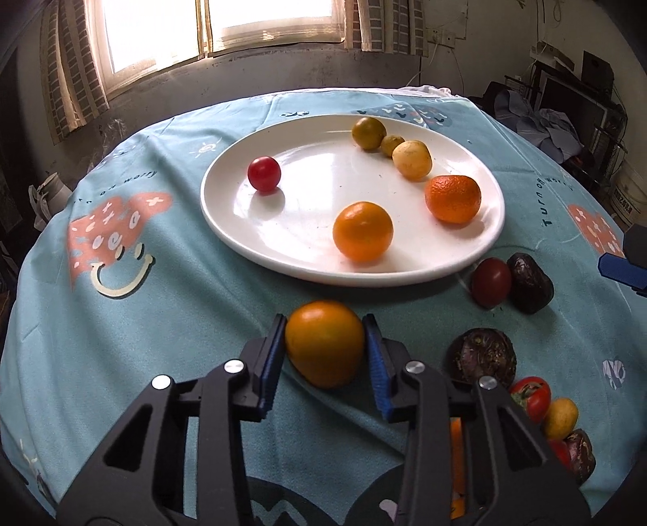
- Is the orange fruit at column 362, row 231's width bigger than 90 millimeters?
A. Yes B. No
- B.
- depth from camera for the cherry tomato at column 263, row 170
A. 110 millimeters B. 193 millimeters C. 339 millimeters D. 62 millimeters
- B.
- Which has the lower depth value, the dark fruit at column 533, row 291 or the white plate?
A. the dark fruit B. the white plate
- A.
